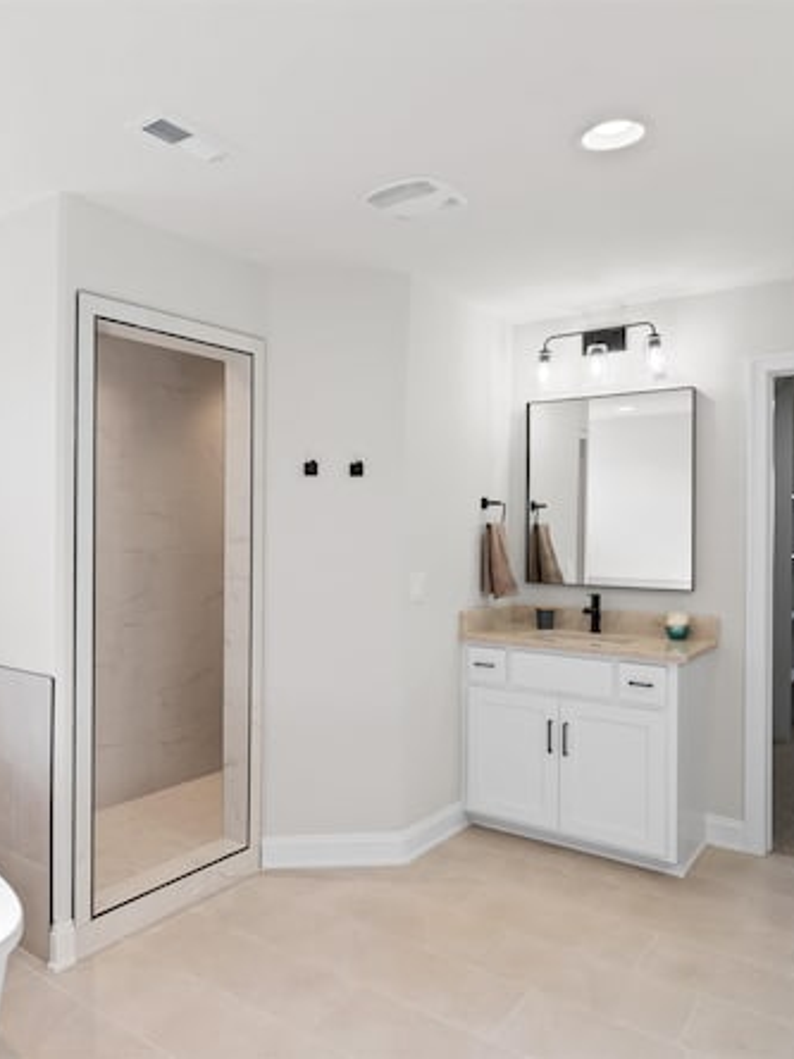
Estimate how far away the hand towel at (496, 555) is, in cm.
388.3
